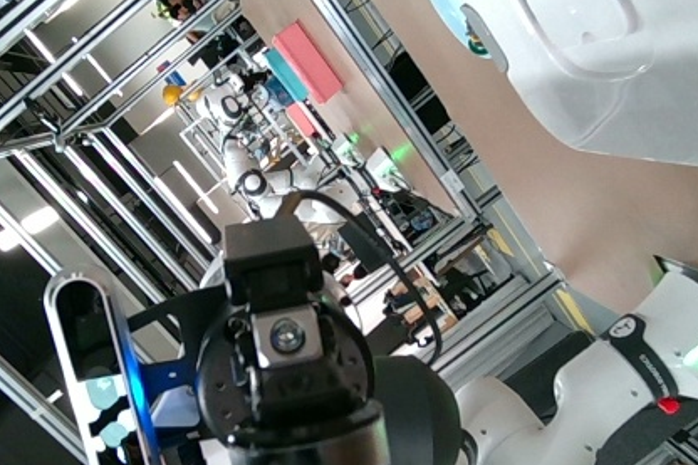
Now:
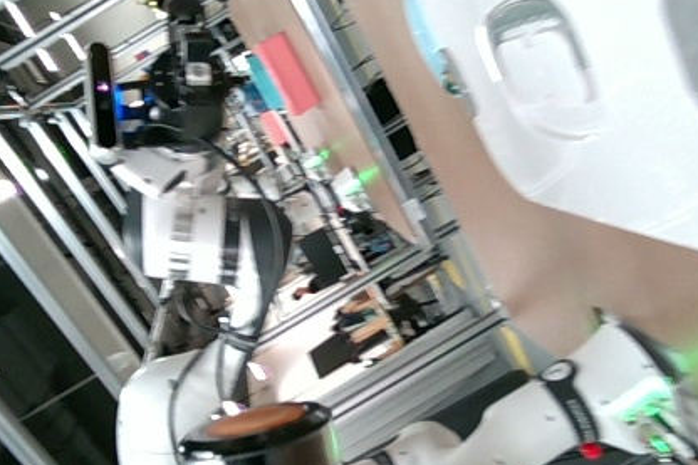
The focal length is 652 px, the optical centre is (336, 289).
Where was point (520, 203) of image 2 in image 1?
[564, 158]
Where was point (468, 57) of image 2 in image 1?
[493, 9]
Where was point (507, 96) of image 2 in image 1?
[540, 43]
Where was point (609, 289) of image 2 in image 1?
[670, 235]
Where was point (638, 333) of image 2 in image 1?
out of view
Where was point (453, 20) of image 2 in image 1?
out of view
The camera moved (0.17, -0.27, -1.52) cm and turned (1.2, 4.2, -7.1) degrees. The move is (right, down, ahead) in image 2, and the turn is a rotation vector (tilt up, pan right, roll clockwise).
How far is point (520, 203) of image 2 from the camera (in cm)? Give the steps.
Match in image 1: (564, 158)
Lens distortion: small
With the camera's turn undone = (564, 158) rotated by (-1.2, -4.2, 7.1) degrees = (524, 200)
Parallax in x = 524 − 520 = 4 px, too small to triangulate
Depth ≈ 107.5 cm
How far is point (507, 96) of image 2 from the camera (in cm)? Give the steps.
Match in image 1: (540, 43)
Lens distortion: small
With the camera's turn undone = (540, 43) rotated by (-1.2, -4.2, 7.1) degrees = (514, 87)
Parallax in y = 87 − 96 = -9 px, too small to triangulate
Depth ≈ 48.2 cm
